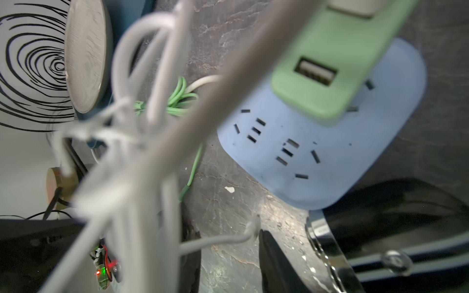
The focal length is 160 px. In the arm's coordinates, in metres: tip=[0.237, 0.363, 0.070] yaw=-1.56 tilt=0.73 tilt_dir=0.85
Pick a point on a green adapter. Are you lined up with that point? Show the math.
Green adapter: pixel (323, 69)
Going straight down, the gripper lands at: (267, 208)
Gap right in the image ~ 0.048 m
Gap up in the image ~ 0.072 m
Image right, in the arm's axes = (cos(yaw), sin(yaw)) = (cos(-1.56), sin(-1.56)) = (0.011, -1.000)
Image up, in the arm's axes = (-sin(yaw), cos(yaw)) = (1.000, 0.011)
Move = gap right * image right + gap up * image up = 0.048 * (0.011, -1.000) + 0.072 * (1.000, 0.011) = (0.073, -0.047) m
Goal = tip + move = (0.237, 0.363) + (0.073, -0.047) = (0.310, 0.316) m
Distance to move = sqrt(0.073**2 + (-0.047)**2) = 0.087 m
Lined up (within 0.02 m)? 0.087 >= 0.02, so no
